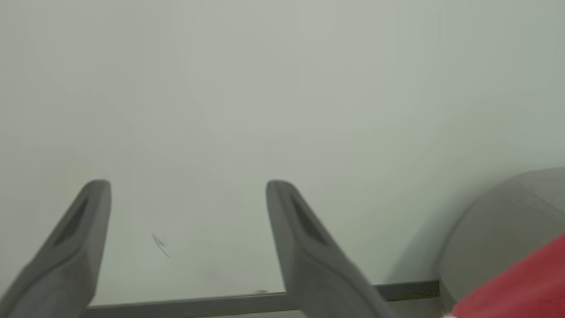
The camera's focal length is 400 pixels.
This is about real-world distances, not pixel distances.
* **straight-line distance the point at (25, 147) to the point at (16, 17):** 6.8 in.
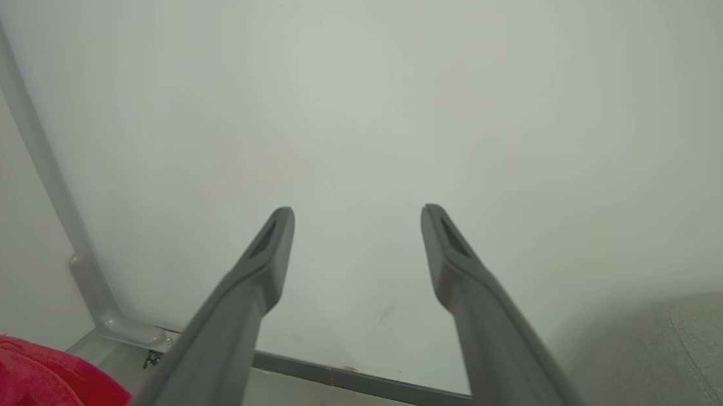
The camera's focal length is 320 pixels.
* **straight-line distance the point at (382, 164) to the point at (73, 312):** 26.2 in.
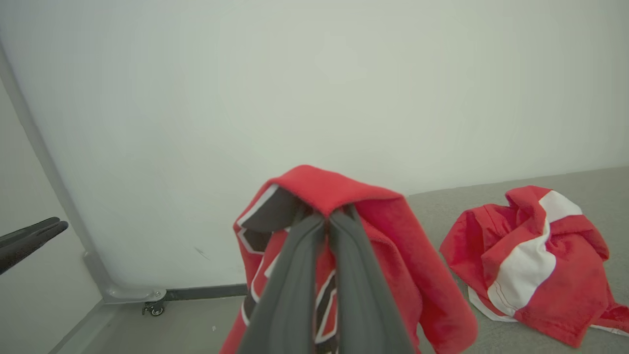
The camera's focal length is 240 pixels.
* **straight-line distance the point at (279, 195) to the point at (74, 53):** 29.7 in.
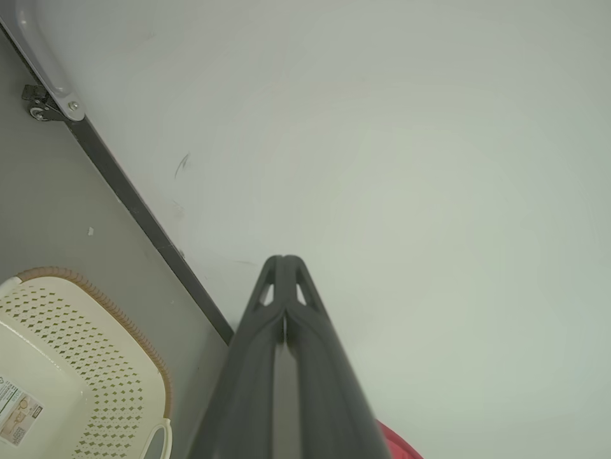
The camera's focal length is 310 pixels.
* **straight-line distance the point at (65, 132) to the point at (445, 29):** 26.1 in.
